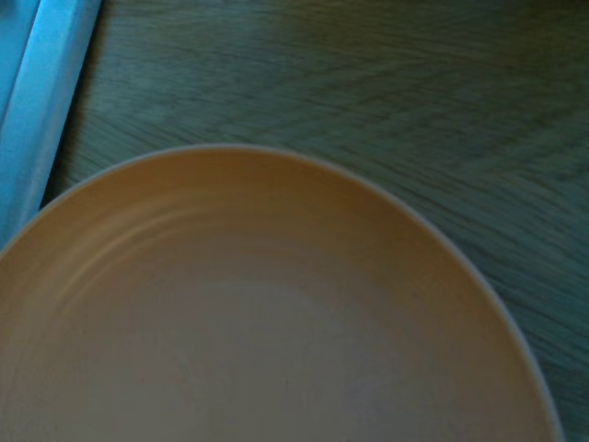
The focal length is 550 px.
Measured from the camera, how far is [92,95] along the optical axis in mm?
192

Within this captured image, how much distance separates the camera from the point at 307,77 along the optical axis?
0.168 meters

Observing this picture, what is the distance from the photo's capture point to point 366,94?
161 mm

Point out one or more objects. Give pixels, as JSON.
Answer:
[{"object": "plate", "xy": [267, 313]}]

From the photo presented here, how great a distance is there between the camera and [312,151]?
0.164 metres

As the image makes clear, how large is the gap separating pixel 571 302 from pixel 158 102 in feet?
0.447

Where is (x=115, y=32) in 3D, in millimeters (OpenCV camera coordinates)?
(-65, -66, 193)

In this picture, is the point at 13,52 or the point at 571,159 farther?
the point at 13,52

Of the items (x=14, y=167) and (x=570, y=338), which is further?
(x=14, y=167)

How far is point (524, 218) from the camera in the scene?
0.143 m

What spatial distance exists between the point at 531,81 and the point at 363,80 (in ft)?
0.149

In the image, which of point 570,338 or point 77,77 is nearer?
point 570,338

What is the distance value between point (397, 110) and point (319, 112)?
0.023m

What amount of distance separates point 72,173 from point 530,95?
0.479ft

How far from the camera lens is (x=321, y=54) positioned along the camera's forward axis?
0.168m

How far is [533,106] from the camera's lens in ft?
0.481

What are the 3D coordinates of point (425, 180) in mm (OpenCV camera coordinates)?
(34, -12, 152)

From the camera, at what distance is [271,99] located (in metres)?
0.171
